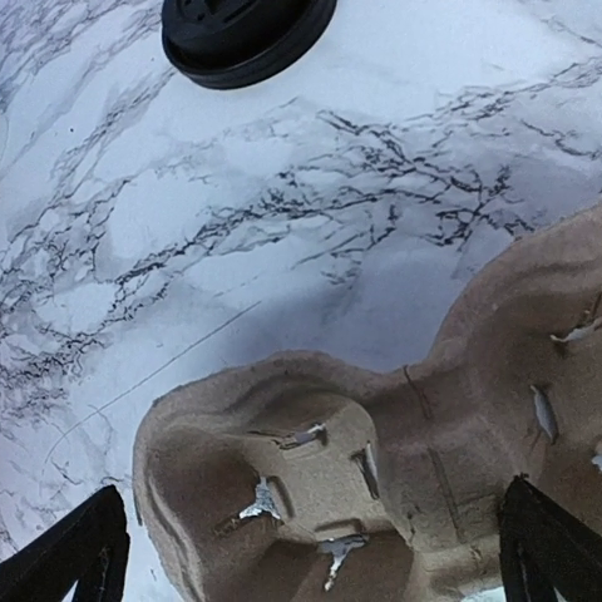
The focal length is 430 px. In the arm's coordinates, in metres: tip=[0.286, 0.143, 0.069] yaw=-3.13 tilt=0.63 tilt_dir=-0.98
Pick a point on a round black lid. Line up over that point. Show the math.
Round black lid: at (228, 44)
Where the gripper would land: (364, 461)
Gap right in the picture ≈ -0.052 m
Gap up in the picture ≈ 0.162 m
Picture right, in the arm's axes = (cos(yaw), sin(yaw)) = (cos(-3.13), sin(-3.13)) = (-1.000, -0.012)
Picture up, in the arm's axes = (-sin(yaw), cos(yaw)) = (0.012, -1.000)
Move = gap right * picture right + gap up * picture up = -0.052 * (-1.000, -0.012) + 0.162 * (0.012, -1.000) = (0.054, -0.161) m
Target = tip + move = (0.286, 0.143) + (0.054, -0.161) = (0.340, -0.018) m
Length of the move = sqrt(0.054^2 + (-0.161)^2) = 0.170 m
Lined up before moving (within 0.02 m)? 0.170 >= 0.02, so no
